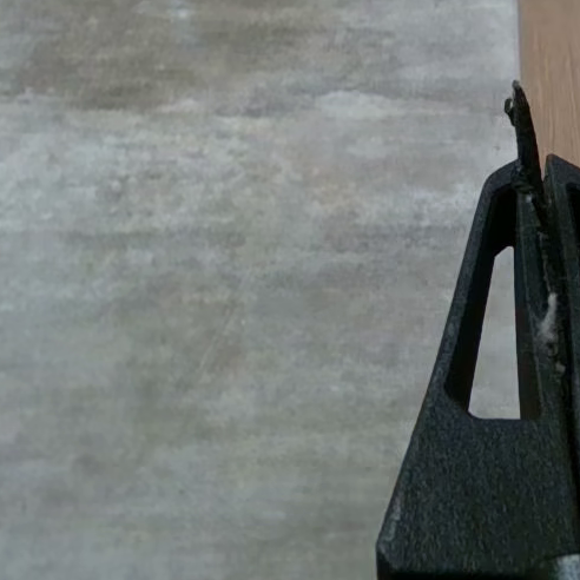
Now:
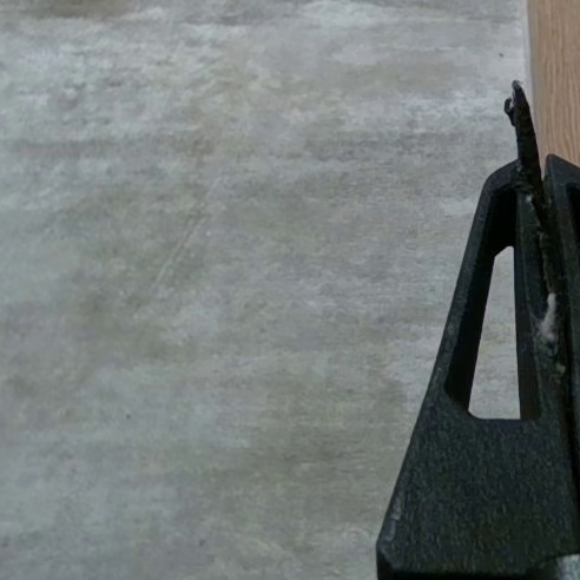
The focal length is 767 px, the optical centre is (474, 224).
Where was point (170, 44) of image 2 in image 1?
[202, 136]
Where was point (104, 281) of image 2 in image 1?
[154, 367]
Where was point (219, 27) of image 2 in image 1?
[245, 120]
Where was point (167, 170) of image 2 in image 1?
[205, 261]
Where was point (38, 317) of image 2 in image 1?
[99, 401]
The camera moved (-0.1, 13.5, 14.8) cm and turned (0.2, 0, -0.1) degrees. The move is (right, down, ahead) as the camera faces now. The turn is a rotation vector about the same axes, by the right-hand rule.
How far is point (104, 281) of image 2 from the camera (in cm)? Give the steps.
Match in image 1: (154, 367)
Lens distortion: small
With the camera's turn undone = (154, 367) rotated by (-0.2, 0, 0.1) degrees = (154, 369)
Shift in y = 369 - 281 = 88 px
Pixels from centre = 369 - 224 = 145 px
Depth = (focal length * move down - pixels from centre * move ahead) / shift = (767 * 13.5 - 145 * 14.8) / 88 = (10354.5 - 2146) / 88 = 8208.5 / 88 = 93.3 cm
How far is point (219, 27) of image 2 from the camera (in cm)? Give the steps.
Match in image 1: (245, 120)
Lens distortion: small
With the camera's turn undone = (245, 120) rotated by (-0.2, 0, 0.1) degrees = (245, 122)
Shift in y = 122 - 27 = 95 px
Pixels from centre = 122 - 224 = -102 px
Depth = (focal length * move down - pixels from centre * move ahead) / shift = (767 * 13.5 - (-102) * 14.8) / 95 = (10354.5 - (-1509.6)) / 95 = 11864.1 / 95 = 124.9 cm
